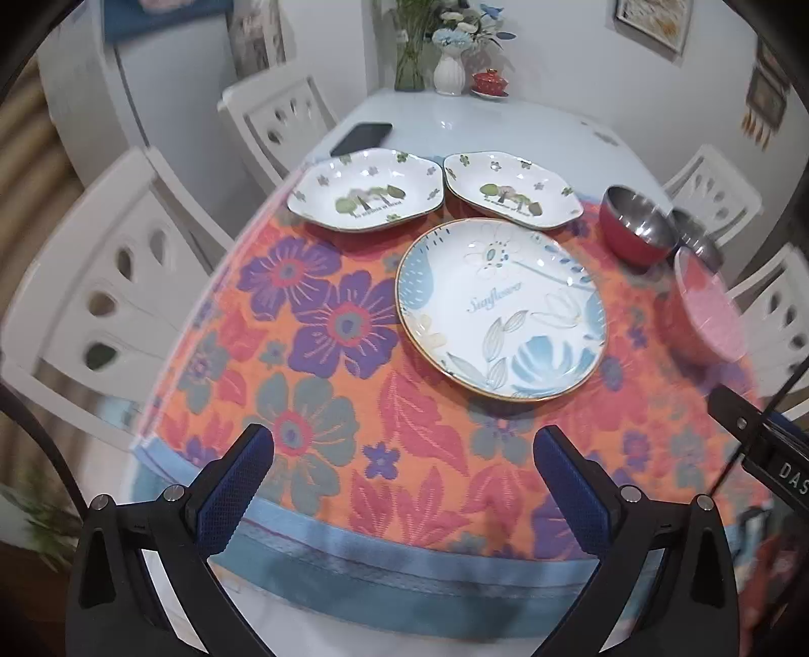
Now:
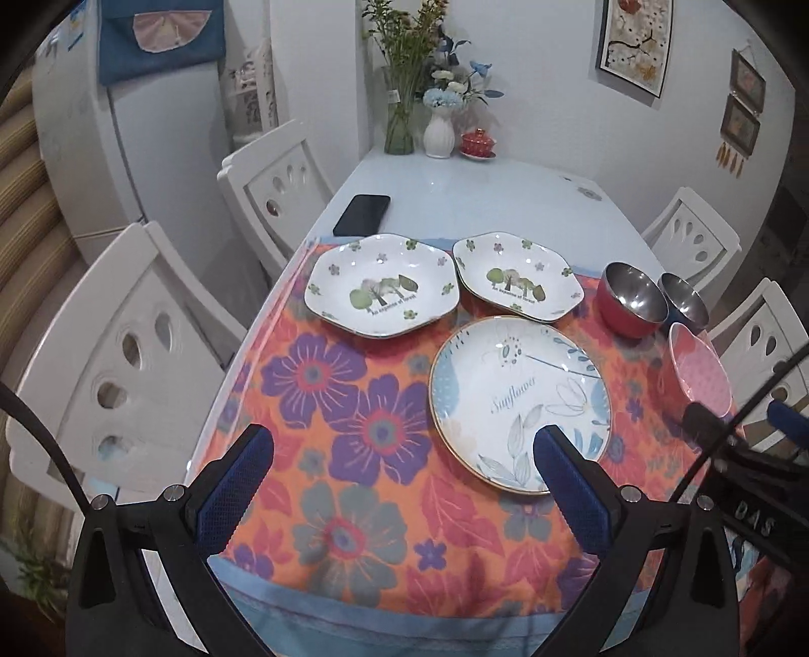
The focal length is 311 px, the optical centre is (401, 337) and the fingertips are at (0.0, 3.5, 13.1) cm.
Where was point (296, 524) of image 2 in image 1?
[247, 416]
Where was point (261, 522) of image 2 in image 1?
[214, 413]
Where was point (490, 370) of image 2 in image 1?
[471, 271]
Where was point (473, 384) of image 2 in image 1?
[450, 282]
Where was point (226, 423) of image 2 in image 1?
[200, 319]
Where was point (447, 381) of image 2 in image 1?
[420, 275]
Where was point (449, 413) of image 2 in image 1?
[419, 306]
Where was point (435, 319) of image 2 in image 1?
[414, 217]
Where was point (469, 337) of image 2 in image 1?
[449, 235]
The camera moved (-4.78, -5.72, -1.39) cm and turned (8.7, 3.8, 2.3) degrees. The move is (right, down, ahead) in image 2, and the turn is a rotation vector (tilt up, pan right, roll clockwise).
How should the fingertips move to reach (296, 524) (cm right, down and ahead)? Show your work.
Same point in image 1: (247, 416)
Lens distortion: significant, but it mostly cancels in the depth
Corrected for the turn = (247, 416) rotated by (-8.7, -3.8, -2.3) degrees = (215, 480)
Parallax in x = 215 - 296 = -81 px
Pixels from centre = 215 - 401 = -186 px
Depth = (focal length * move right - pixels from centre * move ahead) / parallax = (311 * (-4.78) - (-186) * (-1.39)) / (-81) = (-1486.58 - 258.54) / (-81) = -1745.12 / (-81) = 21.5 cm
Right of the camera: about -8.8 cm
Down from the camera: about 15.6 cm
From the fingertips = (right, down, depth) - fingertips = (-8.8, 15.6, 21.5) - (0.0, 3.5, 13.1) = (-8.8, 12.1, 8.4) cm
Between the fingers? no
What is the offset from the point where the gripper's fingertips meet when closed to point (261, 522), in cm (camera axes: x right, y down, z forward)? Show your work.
Same point in image 1: (214, 413)
Lens distortion: significant, but it mostly cancels in the depth
Corrected for the turn = (214, 413) rotated by (-8.7, -3.8, -2.3) degrees = (178, 479)
Parallax in x = 178 - 261 = -83 px
Pixels from centre = 178 - 401 = -223 px
Depth = (focal length * move right - pixels from centre * move ahead) / parallax = (311 * (-4.78) - (-223) * (-1.39)) / (-83) = (-1486.58 - 309.97) / (-83) = -1796.55 / (-83) = 21.6 cm
Right of the camera: about -12.1 cm
Down from the camera: about 16.0 cm
From the fingertips = (right, down, depth) - fingertips = (-12.1, 16.0, 21.6) - (0.0, 3.5, 13.1) = (-12.1, 12.5, 8.5) cm
Between the fingers? no
